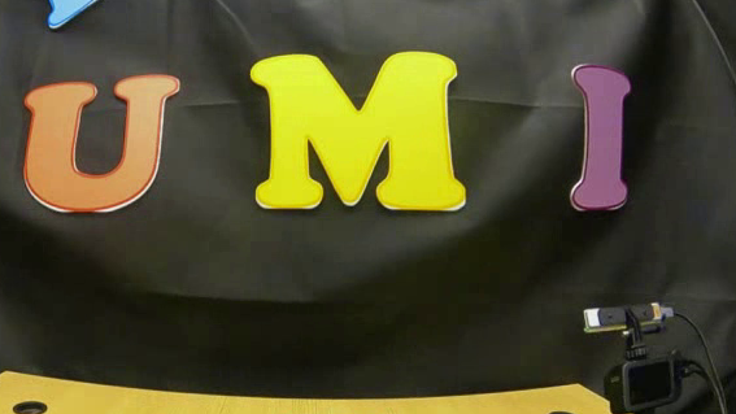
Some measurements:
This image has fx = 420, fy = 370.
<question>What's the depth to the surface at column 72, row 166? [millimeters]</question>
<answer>593 mm</answer>
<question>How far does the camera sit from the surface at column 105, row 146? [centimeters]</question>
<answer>61.6 cm</answer>
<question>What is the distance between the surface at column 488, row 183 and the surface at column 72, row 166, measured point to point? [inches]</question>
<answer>28.2 in</answer>
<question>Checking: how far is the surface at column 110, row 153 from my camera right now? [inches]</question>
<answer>24.2 in</answer>
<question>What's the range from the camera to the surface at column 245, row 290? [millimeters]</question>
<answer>611 mm</answer>
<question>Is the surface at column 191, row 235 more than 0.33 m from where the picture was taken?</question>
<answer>Yes</answer>
